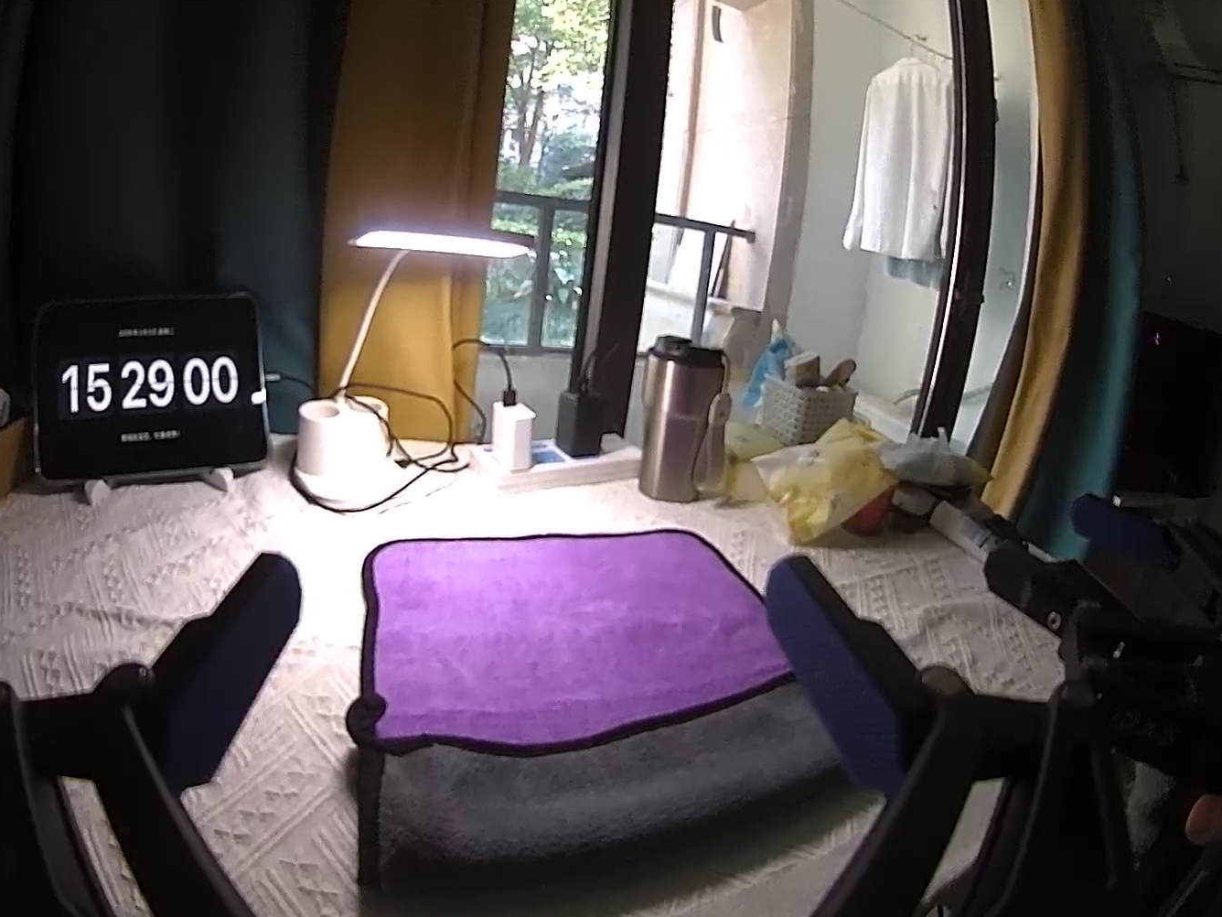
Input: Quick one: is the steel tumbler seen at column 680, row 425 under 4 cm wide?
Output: No
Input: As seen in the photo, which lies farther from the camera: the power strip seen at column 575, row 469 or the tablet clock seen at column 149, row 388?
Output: As for the power strip seen at column 575, row 469 and the tablet clock seen at column 149, row 388, the farther away is the power strip.
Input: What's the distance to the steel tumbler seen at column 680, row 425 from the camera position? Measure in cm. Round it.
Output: In camera coordinates, the steel tumbler seen at column 680, row 425 has a depth of 55 cm.
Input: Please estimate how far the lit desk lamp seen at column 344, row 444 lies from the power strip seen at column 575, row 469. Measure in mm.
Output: Straight-line distance, the lit desk lamp seen at column 344, row 444 to the power strip seen at column 575, row 469: 241 mm.
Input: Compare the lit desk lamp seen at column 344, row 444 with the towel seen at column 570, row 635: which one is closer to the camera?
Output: Of the lit desk lamp seen at column 344, row 444 and the towel seen at column 570, row 635, the shallower in depth is the towel.
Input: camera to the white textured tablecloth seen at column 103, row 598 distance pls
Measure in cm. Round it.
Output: The white textured tablecloth seen at column 103, row 598 appears at a camera distance of 29 cm.
